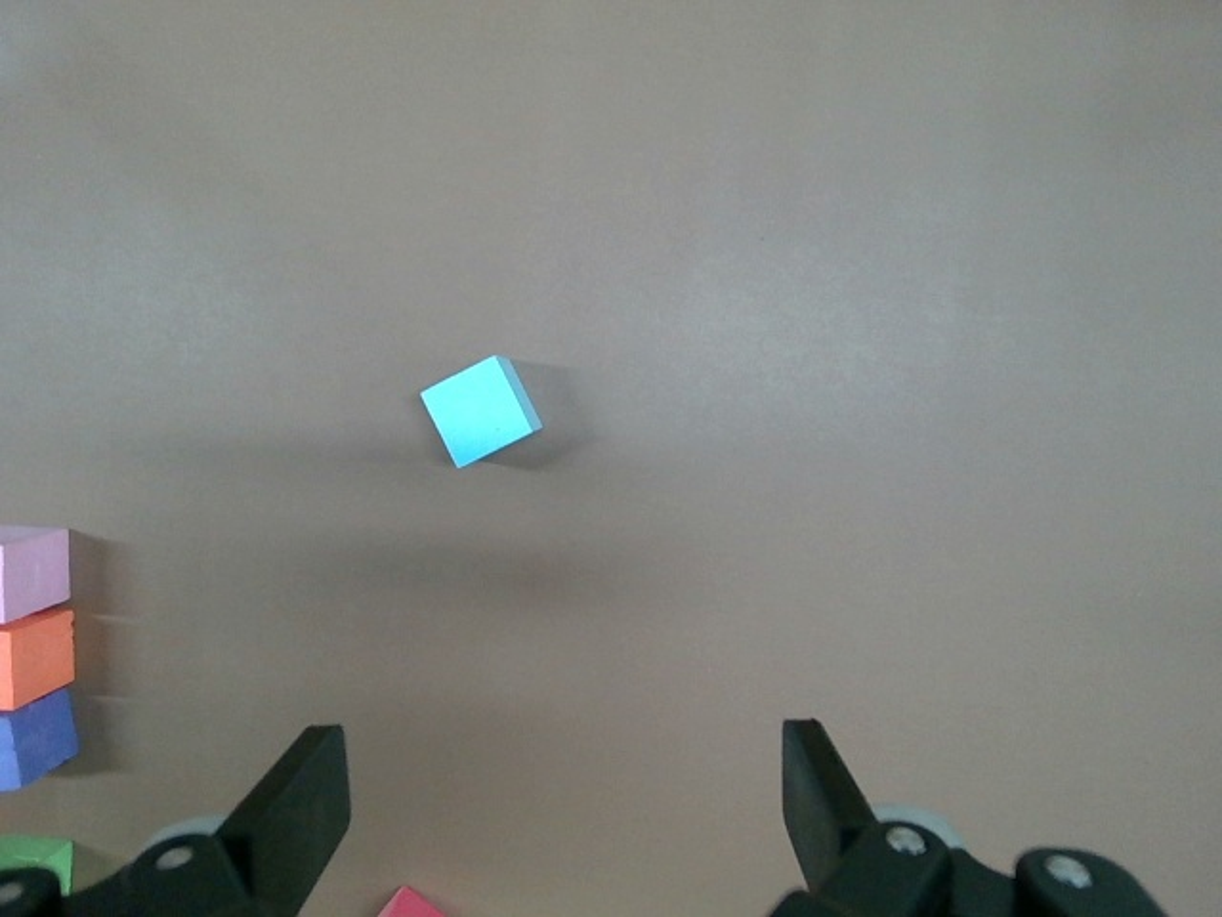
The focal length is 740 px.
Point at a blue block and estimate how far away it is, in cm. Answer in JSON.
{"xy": [482, 409], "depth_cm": 50.8}
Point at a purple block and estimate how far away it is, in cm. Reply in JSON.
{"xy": [31, 553], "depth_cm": 56.4}
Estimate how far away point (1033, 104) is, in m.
0.53
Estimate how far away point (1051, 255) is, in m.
0.54
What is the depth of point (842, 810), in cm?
11.5
